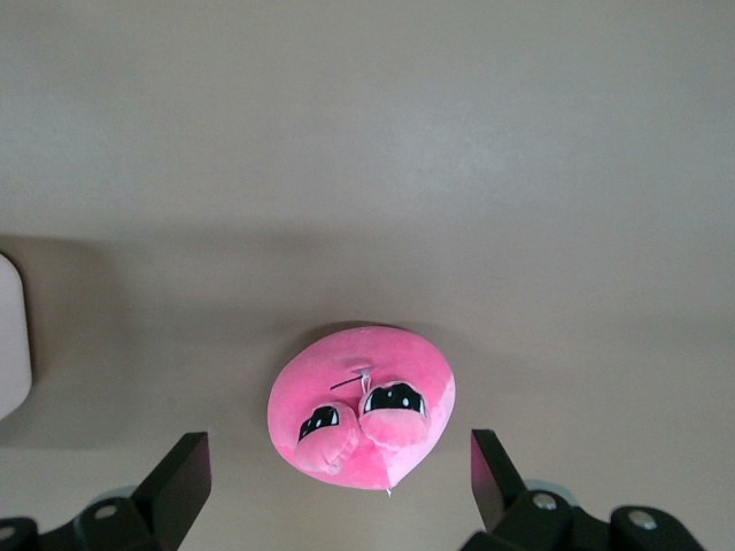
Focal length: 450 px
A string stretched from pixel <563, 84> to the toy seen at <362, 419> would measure 39.0 centimeters.
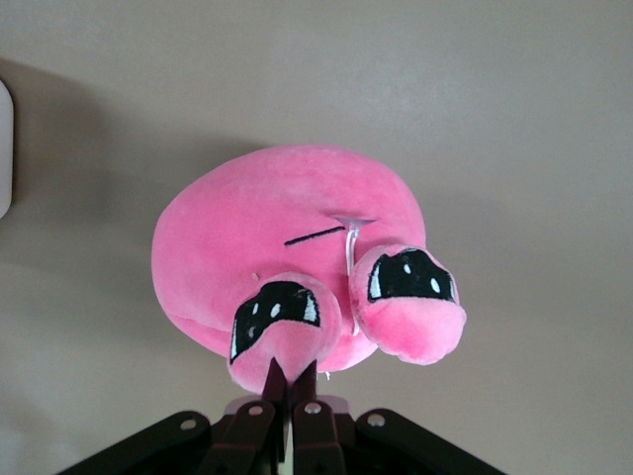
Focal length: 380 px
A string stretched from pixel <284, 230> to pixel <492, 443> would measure 62.4 centimeters.
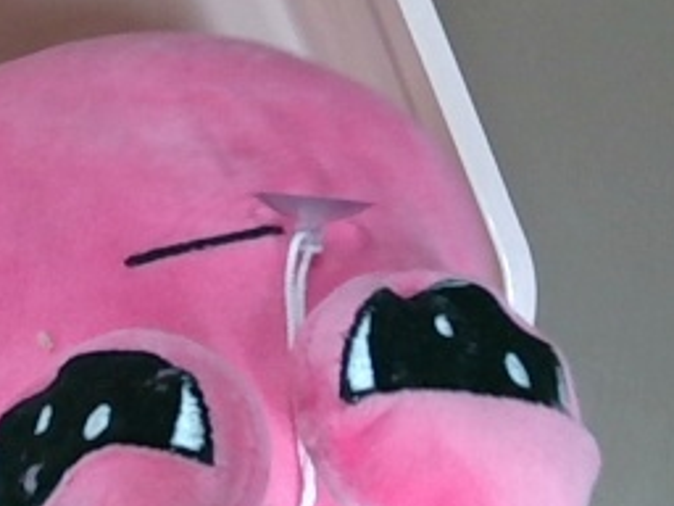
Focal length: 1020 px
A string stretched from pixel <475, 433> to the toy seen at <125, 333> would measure 6.1 centimeters.
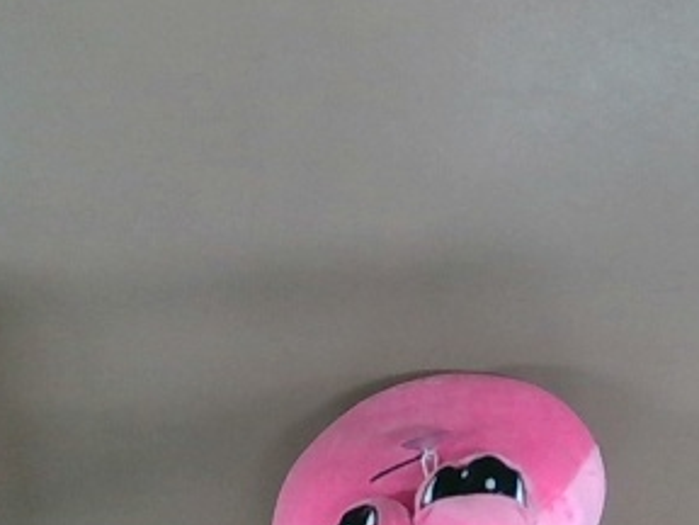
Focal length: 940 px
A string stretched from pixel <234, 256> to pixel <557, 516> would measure 26.0 centimeters.
